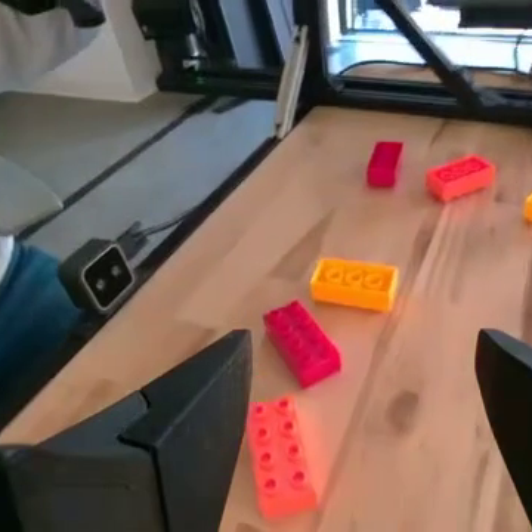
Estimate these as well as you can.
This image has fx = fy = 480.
<question>With the gripper at the image centre, which of its sides is more likely to bump the orange-red block at pixel column 464, row 176, left or right? Format: JSON</question>
<answer>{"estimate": "right"}</answer>
<question>An arrow drawn on the photo from the orange-red block at pixel column 464, row 176 to the orange block at pixel column 287, row 497 points which way horizontally, left or right? Format: JSON</question>
<answer>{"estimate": "left"}</answer>
<question>Using a depth slice that isolates whichever of the orange block at pixel column 287, row 497 and the orange-red block at pixel column 464, row 176 is nearer, would the slice contain the orange-red block at pixel column 464, row 176? Format: JSON</question>
<answer>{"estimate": "no"}</answer>
